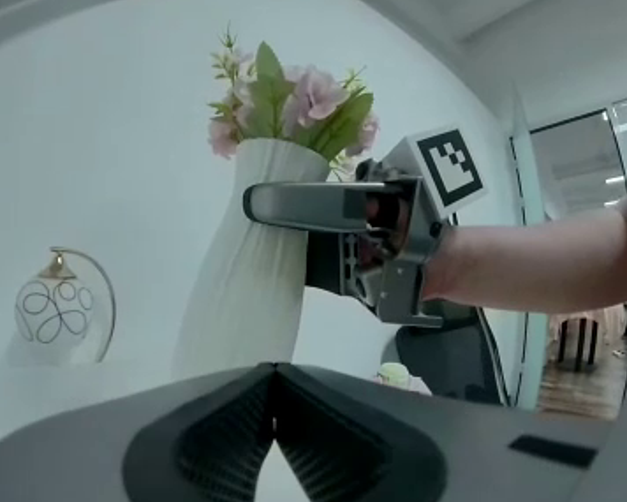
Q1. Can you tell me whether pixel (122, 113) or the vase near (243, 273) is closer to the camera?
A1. the vase near (243, 273)

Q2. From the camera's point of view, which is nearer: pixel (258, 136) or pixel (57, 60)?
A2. pixel (258, 136)

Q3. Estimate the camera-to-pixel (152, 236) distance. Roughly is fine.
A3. around 0.51 meters

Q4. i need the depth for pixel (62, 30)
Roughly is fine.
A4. around 0.36 meters

